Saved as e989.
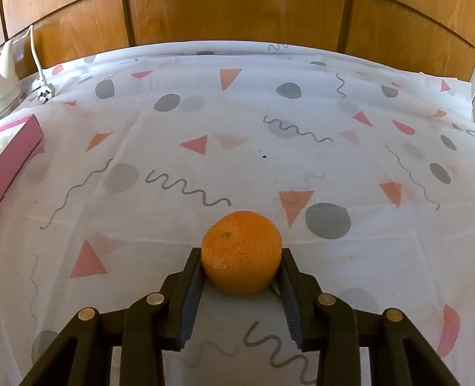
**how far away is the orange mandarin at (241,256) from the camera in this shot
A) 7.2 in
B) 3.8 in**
B)

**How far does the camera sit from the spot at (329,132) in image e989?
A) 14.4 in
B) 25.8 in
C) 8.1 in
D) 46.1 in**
C)

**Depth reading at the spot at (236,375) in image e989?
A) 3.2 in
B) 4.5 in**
A)

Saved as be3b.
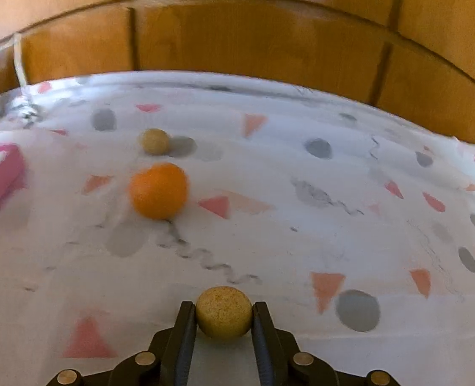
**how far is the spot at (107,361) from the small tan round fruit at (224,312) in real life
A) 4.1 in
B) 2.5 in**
B)

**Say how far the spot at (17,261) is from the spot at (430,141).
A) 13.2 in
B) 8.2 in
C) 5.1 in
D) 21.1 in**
D)

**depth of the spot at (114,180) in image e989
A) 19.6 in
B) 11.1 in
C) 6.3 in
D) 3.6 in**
C)

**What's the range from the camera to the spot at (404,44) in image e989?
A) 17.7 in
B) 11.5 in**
B)

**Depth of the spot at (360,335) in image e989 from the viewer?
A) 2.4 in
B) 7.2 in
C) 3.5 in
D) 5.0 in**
A)

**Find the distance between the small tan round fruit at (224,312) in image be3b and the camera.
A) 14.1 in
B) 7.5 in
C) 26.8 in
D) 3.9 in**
D)

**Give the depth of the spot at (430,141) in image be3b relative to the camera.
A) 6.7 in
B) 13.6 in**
B)

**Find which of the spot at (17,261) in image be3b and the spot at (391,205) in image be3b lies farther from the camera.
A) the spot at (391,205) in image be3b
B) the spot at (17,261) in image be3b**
A)

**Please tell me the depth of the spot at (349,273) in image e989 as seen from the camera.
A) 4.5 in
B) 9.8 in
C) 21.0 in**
A)

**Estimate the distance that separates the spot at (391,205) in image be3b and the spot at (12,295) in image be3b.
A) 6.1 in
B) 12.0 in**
B)

